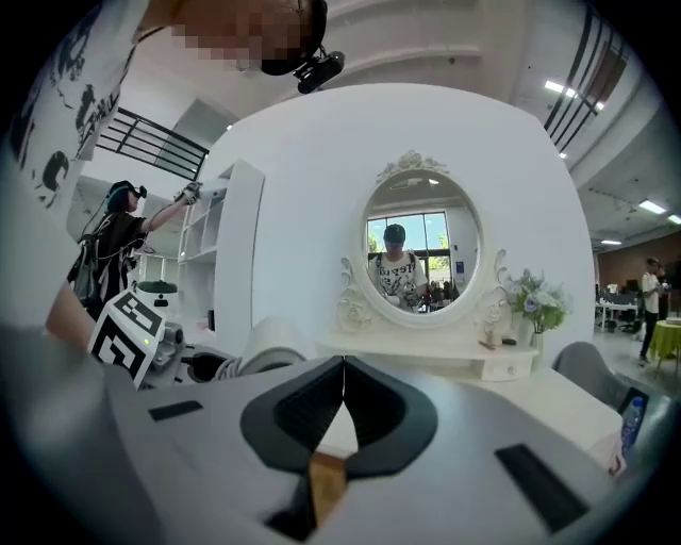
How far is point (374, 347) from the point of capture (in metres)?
0.503

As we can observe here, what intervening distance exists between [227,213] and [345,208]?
0.725 meters

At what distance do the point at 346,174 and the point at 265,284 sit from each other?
769 mm

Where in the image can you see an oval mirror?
(422, 248)

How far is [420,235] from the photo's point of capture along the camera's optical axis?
1.907 ft

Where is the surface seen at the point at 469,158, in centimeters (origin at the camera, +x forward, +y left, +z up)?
(48.8, -54.1, 49.8)

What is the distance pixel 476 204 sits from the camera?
468 millimetres

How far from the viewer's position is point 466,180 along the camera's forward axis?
1.601ft

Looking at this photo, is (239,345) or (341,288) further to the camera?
(239,345)

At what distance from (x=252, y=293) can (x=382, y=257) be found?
84.7 cm

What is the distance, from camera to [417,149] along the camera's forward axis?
1.902 ft

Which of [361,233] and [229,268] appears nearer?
[361,233]

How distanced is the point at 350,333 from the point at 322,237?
17.66 inches

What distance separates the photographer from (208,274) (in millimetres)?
1166

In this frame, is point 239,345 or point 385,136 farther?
point 239,345

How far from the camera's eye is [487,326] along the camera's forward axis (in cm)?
42.8

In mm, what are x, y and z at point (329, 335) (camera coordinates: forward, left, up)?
(670, 58, -265)

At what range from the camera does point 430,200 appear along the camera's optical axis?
1.869 ft
